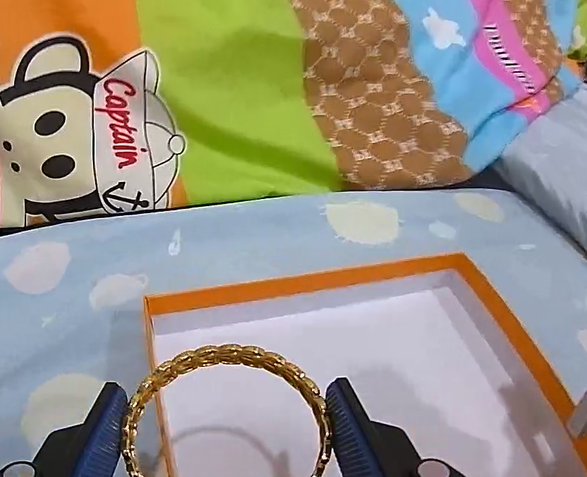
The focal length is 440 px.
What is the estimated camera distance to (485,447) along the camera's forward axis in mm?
199

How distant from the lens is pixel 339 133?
40.4 cm

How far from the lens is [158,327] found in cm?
22.0

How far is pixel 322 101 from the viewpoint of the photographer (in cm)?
41.0

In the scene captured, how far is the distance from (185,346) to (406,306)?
138mm

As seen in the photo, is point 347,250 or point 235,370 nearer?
point 235,370

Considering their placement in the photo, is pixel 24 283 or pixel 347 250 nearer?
pixel 24 283

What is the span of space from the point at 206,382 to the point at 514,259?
27.1 centimetres

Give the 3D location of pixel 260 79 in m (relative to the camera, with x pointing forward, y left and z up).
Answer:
(0.377, 0.026, 0.145)

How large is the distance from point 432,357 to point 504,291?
0.335 ft

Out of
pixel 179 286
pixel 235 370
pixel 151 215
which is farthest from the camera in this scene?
pixel 151 215

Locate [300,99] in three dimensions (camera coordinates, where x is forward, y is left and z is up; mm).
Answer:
(401, -10, 132)

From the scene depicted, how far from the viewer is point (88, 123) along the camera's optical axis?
314 millimetres

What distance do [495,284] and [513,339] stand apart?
0.261ft

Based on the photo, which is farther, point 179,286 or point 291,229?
point 291,229

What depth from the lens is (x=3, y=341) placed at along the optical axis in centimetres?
20.0

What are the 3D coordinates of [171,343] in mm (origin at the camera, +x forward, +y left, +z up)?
(220, 65, -56)

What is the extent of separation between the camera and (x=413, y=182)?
1.317 ft

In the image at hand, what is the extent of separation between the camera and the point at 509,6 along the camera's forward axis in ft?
1.80

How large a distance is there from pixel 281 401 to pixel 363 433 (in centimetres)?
12.8

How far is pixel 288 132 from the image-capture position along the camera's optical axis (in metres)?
0.39

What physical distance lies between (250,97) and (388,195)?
0.15 meters

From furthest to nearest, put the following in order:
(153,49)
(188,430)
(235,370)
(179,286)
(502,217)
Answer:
(502,217)
(153,49)
(179,286)
(235,370)
(188,430)
